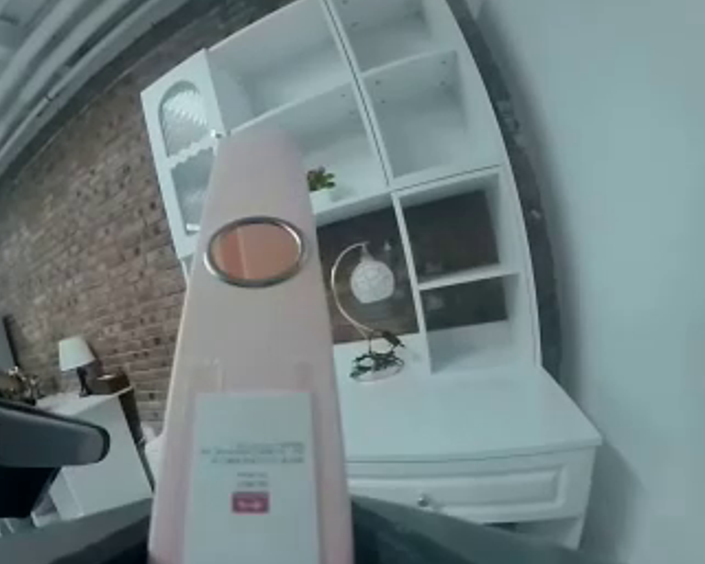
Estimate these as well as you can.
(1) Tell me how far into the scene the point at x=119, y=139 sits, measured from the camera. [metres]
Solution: 1.365
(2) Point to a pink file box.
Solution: x=258, y=330
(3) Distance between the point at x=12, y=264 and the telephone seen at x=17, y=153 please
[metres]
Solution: can't see any telephone
